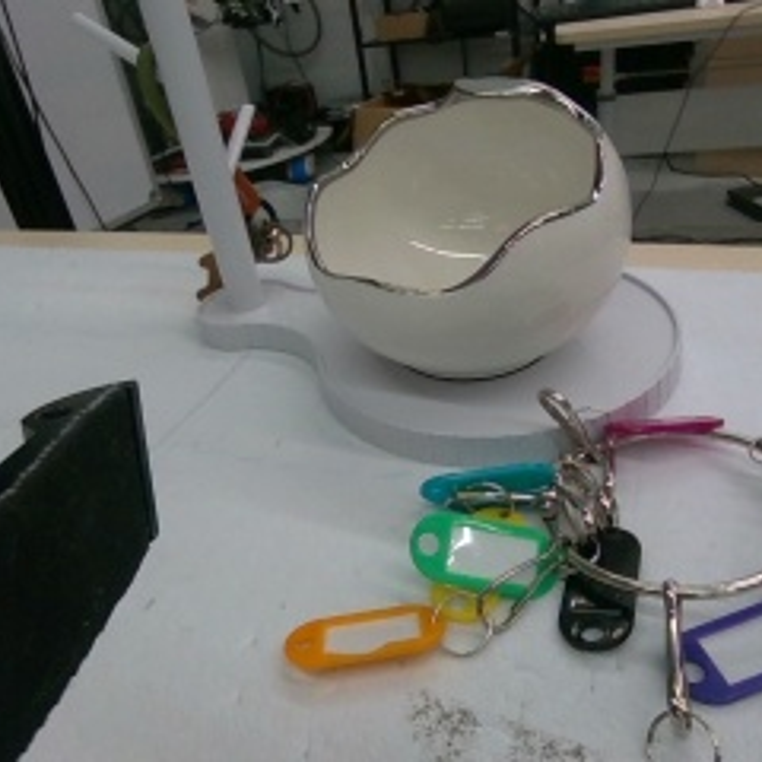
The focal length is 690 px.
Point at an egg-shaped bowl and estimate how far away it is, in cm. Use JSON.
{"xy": [465, 223], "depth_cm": 33.2}
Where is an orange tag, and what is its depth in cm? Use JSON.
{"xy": [363, 636], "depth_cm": 20.6}
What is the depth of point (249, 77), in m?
3.22
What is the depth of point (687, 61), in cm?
204.6
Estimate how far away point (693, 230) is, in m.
1.98
